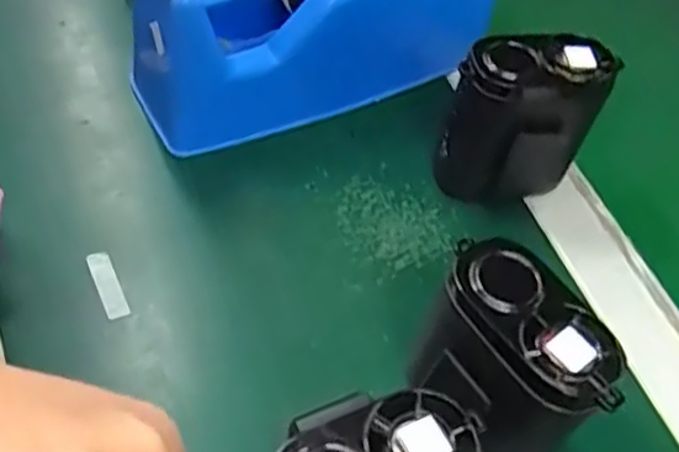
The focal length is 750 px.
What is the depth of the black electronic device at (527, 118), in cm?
37.0
